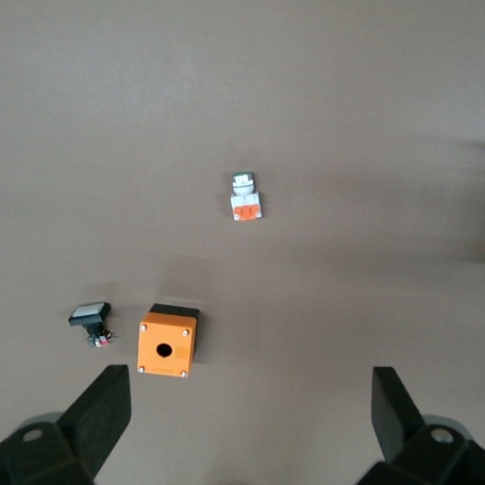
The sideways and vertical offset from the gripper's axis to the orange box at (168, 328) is 5.4 in left and 3.9 in down.
